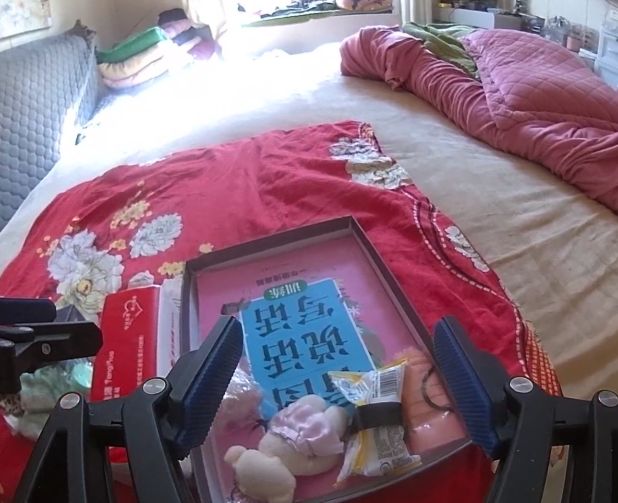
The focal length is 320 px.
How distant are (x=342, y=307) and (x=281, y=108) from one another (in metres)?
0.704

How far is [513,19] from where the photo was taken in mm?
1618

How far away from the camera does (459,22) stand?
2.034 m

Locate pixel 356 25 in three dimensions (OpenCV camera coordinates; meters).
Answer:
(0.384, -2.025, 2.358)

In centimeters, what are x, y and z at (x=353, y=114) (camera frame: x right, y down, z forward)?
(10.8, -34.4, 75.3)

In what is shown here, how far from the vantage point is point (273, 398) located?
0.271 meters

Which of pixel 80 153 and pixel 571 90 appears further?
pixel 80 153

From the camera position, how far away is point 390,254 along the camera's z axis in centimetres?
37.9

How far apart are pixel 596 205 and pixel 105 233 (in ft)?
2.913

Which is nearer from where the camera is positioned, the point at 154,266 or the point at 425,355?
the point at 425,355

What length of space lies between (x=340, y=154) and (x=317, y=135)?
0.102m

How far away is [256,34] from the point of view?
7.538ft

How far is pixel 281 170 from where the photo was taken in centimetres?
54.0

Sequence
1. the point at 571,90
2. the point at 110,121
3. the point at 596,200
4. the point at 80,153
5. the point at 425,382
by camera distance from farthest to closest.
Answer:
1. the point at 110,121
2. the point at 80,153
3. the point at 571,90
4. the point at 596,200
5. the point at 425,382

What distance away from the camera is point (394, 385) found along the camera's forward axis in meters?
0.226

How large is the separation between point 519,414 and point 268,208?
459 millimetres

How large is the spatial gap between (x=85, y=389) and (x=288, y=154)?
520mm

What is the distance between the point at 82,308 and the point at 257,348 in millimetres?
295

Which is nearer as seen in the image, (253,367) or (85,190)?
(253,367)

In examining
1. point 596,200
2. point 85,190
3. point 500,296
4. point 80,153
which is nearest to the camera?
point 500,296

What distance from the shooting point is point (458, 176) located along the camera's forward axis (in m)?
0.495

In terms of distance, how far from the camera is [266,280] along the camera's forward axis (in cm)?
38.0

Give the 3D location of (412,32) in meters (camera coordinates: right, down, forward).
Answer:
(0.330, -0.733, 0.856)
